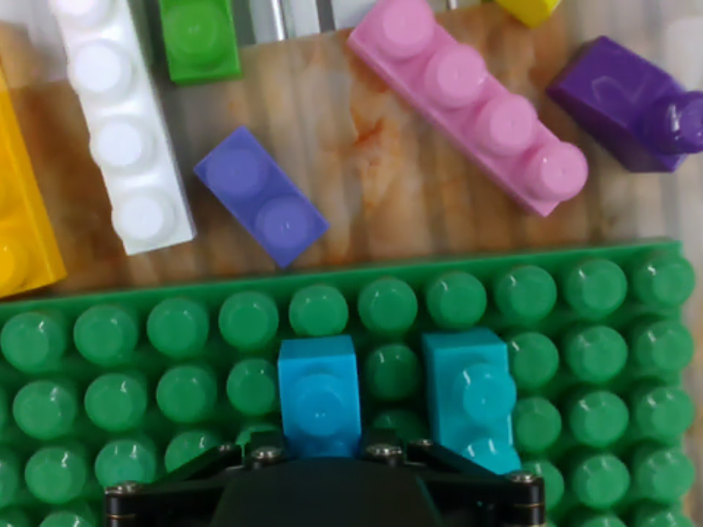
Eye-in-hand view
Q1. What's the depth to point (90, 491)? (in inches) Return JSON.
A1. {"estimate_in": 12.3}

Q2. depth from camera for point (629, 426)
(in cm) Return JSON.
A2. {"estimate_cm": 32.8}

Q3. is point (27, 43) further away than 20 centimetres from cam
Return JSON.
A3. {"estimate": true}

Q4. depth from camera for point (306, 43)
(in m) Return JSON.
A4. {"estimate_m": 0.321}

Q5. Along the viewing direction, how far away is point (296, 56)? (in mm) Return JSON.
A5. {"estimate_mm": 322}

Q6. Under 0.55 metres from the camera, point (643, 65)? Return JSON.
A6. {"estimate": true}

